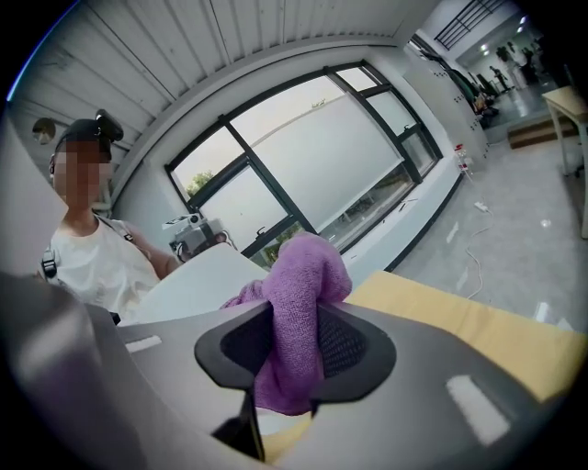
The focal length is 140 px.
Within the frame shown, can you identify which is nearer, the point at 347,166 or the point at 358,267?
the point at 358,267

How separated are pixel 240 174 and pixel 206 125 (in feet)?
2.720

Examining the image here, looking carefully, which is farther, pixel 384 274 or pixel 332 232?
pixel 332 232

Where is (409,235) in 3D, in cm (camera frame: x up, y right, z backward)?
(-3.8, 120.9, -125.0)

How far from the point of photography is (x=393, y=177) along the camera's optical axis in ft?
5.194

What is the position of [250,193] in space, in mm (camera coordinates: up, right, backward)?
(421, -500, -1438)

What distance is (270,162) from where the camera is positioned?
1438mm

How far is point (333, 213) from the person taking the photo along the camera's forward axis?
5.048 feet

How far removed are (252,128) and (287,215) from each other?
1.157 meters

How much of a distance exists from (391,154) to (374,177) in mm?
502

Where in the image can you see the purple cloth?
[301, 275]

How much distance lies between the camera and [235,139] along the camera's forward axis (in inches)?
51.38

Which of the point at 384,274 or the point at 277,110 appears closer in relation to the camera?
the point at 384,274

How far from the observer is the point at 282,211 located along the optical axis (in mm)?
1482

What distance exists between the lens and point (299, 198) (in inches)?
58.79

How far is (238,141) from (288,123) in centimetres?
63.0

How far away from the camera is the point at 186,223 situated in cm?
25.9

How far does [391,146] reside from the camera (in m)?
1.510
